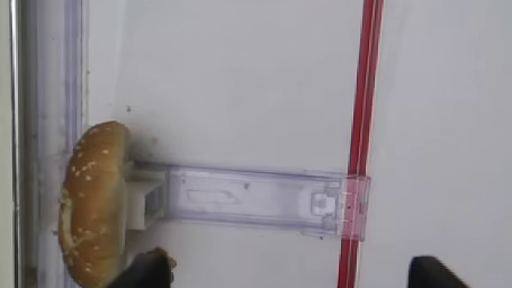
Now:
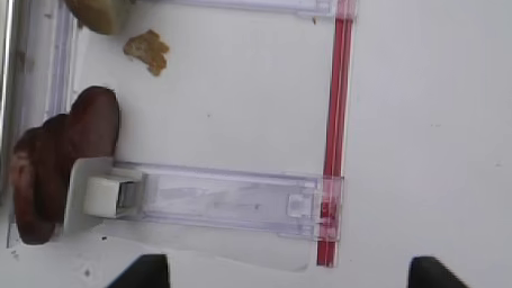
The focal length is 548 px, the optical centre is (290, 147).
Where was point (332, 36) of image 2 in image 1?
[338, 253]
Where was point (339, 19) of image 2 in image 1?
[345, 239]
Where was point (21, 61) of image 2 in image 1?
[33, 275]
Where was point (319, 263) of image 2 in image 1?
out of view
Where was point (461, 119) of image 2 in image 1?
out of view
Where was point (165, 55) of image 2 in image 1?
[173, 270]
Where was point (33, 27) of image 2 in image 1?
[41, 243]
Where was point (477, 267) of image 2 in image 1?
out of view
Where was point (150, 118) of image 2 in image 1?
out of view
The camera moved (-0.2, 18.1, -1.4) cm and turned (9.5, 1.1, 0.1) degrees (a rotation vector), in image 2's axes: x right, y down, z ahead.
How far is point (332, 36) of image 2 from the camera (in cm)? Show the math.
In image 1: (338, 253)
Lens distortion: small
Without the rotation = (338, 253) rotated by (-9.5, -1.1, -0.1) degrees = (330, 351)
Parallax in y = 351 - 36 = 315 px
Pixels from centre = 351 - 147 = 204 px
Depth = (focal length · move down - pixels from centre · move ahead) / parallax = (548 · 18.1 - 204 · (-1.4)) / 315 = (9918.8 - (-285.6)) / 315 = 10204.4 / 315 = 32.4 cm
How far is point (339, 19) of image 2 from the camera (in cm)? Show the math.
In image 1: (345, 239)
Lens distortion: small
Without the rotation = (345, 239) rotated by (-9.5, -1.1, -0.1) degrees = (337, 336)
Parallax in y = 336 - 19 = 317 px
Pixels from centre = 336 - 147 = 189 px
Depth = (focal length · move down - pixels from centre · move ahead) / parallax = (548 · 18.1 - 189 · (-1.4)) / 317 = (9918.8 - (-264.6)) / 317 = 10183.4 / 317 = 32.1 cm
